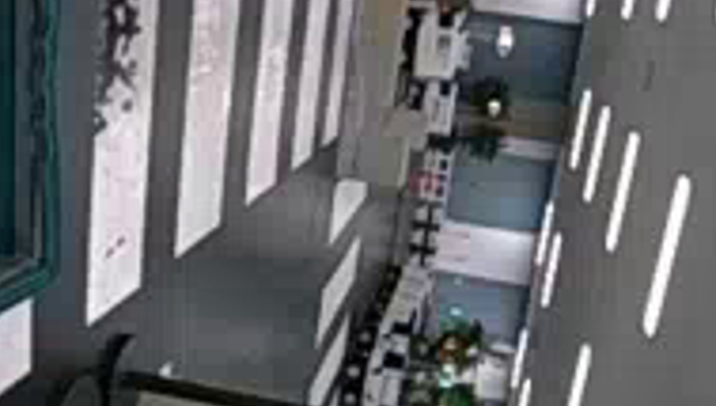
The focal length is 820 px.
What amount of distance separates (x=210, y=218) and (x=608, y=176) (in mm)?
6817

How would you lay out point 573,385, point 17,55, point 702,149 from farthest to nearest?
point 573,385, point 702,149, point 17,55

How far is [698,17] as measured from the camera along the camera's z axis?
6.750m

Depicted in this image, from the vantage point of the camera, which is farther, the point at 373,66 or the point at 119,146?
the point at 373,66

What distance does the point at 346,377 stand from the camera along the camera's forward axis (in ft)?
30.816

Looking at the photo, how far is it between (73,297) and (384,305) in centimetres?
897.7

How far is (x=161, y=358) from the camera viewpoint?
10.879 feet

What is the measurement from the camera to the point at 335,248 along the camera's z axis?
740.4 centimetres

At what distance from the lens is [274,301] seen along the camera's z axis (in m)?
5.252

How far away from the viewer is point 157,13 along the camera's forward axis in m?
2.702

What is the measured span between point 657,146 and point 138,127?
579.0 centimetres

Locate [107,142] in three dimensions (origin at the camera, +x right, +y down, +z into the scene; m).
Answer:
(-0.766, -0.185, 2.499)

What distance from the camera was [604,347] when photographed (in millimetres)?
8029

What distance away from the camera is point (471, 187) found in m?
14.975

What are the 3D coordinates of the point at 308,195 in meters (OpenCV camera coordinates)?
(-0.351, -0.050, 5.800)

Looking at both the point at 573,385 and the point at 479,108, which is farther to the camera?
the point at 479,108

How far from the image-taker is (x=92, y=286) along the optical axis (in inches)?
100.92

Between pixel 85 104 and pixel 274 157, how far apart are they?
2326mm

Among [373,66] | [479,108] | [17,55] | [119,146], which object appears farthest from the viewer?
[479,108]

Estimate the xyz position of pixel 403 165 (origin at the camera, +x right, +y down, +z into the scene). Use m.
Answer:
(0.370, -0.310, 6.837)

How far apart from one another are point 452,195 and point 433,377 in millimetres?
4770

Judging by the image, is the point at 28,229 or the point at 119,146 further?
the point at 119,146

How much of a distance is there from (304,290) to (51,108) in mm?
5859
